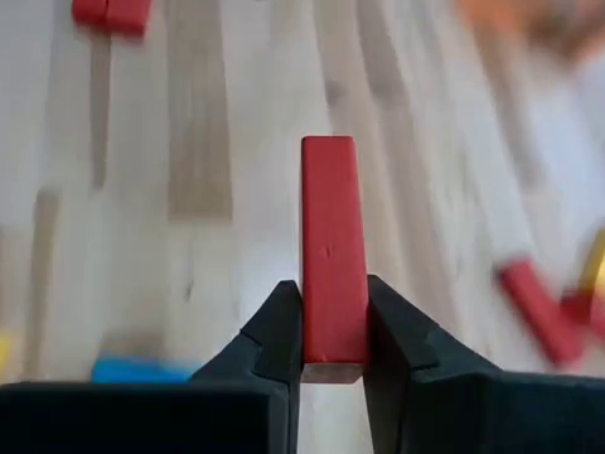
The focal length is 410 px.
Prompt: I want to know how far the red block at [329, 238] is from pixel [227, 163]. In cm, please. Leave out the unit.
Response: 23.0

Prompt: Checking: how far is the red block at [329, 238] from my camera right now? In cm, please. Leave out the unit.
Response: 9.9

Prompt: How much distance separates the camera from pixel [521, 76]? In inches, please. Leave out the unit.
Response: 17.4

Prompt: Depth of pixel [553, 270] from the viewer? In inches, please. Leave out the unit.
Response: 14.5

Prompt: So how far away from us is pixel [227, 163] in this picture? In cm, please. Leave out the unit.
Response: 31.4

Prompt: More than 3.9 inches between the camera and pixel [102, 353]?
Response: Yes.

